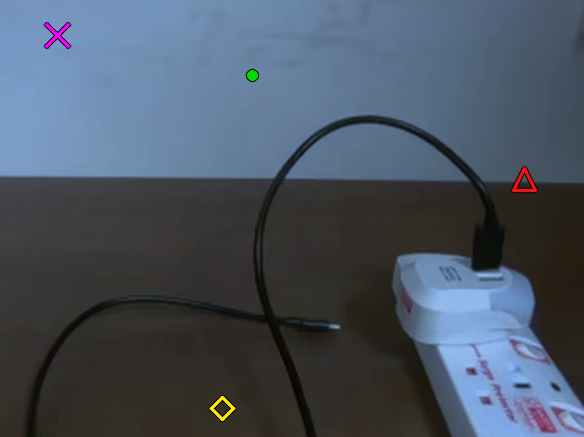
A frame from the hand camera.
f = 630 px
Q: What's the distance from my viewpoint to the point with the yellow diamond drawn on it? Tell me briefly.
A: About 34.4 cm from the camera.
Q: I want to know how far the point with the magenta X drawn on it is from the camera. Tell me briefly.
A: 54.5 cm from the camera.
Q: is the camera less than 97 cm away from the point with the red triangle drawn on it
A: yes
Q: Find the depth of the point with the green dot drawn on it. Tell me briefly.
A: 58.4 cm.
